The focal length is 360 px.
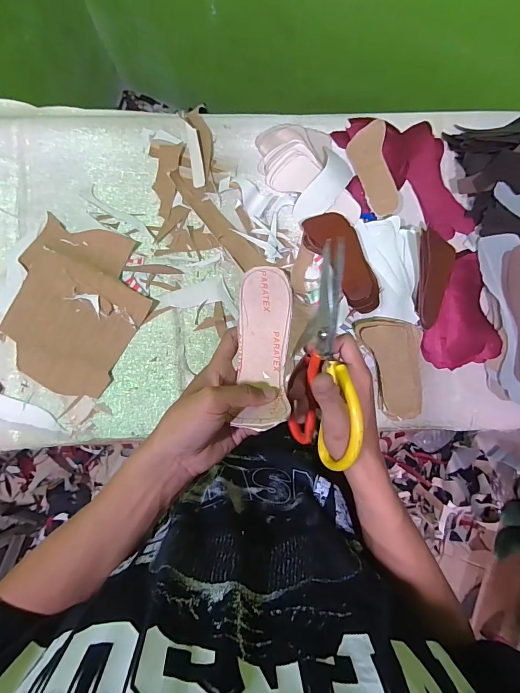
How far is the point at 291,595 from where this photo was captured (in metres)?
0.26

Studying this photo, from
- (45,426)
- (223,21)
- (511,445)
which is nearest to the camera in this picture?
(45,426)

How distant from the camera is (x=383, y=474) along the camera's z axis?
0.34 metres

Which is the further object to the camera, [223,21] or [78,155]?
[223,21]

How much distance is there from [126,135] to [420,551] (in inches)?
31.41

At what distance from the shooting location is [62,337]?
0.66 m

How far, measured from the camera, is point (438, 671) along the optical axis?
0.24m

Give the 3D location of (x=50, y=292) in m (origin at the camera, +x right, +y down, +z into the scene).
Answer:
(-0.382, -0.098, 0.663)

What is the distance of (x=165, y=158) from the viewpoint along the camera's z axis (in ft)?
2.22

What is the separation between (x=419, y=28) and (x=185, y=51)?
0.71 meters

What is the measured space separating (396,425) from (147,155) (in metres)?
0.69

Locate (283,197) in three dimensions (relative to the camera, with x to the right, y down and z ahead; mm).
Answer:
(45, -279, 679)

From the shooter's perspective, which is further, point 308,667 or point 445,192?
point 445,192

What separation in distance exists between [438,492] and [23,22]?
198.2cm

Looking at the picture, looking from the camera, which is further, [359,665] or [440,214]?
[440,214]

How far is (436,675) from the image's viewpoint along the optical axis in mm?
235

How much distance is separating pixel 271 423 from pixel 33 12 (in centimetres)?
132.7

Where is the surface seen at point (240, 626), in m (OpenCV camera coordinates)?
(-0.013, 0.182, 0.228)

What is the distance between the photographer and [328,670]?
20.7 centimetres

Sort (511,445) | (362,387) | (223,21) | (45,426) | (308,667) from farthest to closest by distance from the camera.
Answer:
(511,445), (223,21), (45,426), (362,387), (308,667)

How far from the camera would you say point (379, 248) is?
0.67m

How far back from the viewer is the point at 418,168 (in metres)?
0.69

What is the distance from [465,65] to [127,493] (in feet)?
3.98
